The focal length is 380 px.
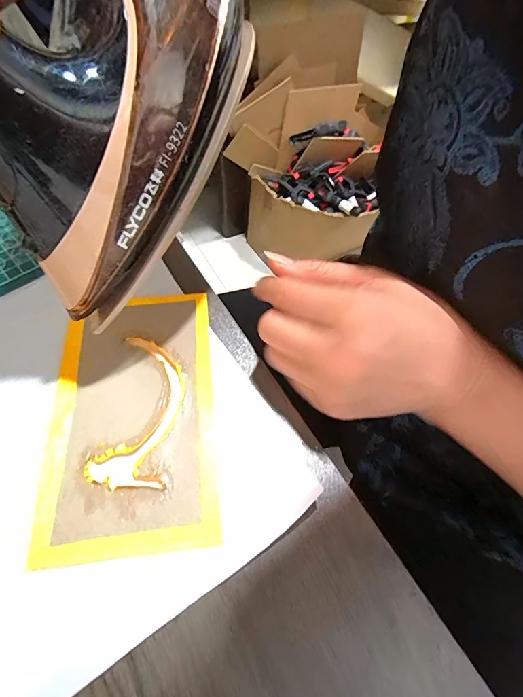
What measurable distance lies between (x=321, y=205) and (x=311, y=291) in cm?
95.1

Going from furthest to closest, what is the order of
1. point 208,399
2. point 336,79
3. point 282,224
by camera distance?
point 282,224
point 336,79
point 208,399

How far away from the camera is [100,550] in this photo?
0.593 ft

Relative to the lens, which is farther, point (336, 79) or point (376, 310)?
point (336, 79)

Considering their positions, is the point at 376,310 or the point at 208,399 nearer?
the point at 376,310

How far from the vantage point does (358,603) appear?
17.8cm

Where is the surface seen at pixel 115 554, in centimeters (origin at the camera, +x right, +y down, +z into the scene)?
(-6.9, 9.8, 18.1)

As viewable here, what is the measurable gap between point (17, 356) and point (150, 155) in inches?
5.75

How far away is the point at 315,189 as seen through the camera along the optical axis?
3.505 ft

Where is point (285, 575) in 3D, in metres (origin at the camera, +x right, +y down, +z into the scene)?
(0.011, 0.107, 0.180)

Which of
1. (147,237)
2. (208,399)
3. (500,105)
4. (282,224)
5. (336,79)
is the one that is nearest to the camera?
(500,105)

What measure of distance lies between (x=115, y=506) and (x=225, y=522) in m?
0.055

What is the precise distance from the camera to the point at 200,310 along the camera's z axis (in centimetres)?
26.0

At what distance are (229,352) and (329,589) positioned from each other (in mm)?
139

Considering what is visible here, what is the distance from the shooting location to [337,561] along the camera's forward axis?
0.607 feet

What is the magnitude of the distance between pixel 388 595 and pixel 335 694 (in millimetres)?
45

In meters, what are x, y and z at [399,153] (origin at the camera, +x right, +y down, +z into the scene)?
(0.076, -0.108, 0.211)

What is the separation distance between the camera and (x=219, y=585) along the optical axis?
6.90 inches

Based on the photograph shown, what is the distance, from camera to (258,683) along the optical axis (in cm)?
16.1

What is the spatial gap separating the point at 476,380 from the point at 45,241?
0.718 feet

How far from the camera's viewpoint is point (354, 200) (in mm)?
1052

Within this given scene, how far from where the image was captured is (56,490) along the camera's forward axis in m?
0.193

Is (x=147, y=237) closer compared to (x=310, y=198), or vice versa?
(x=147, y=237)
